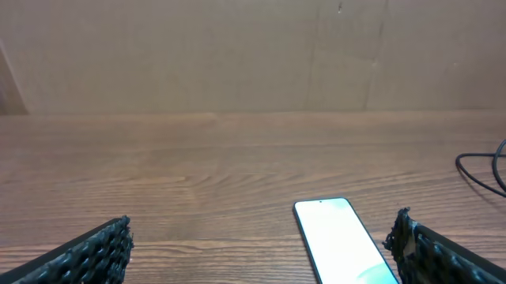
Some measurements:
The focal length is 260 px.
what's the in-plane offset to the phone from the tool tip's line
Right 9.7 cm and down 15.3 cm
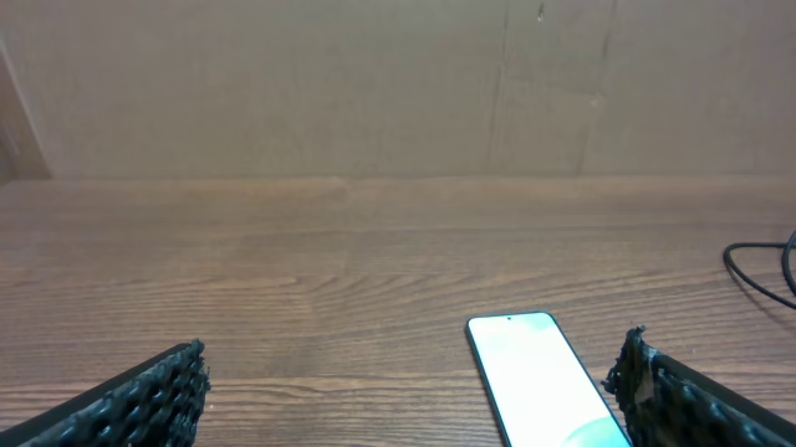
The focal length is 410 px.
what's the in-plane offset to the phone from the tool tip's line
Right 10.1 cm and down 15.4 cm
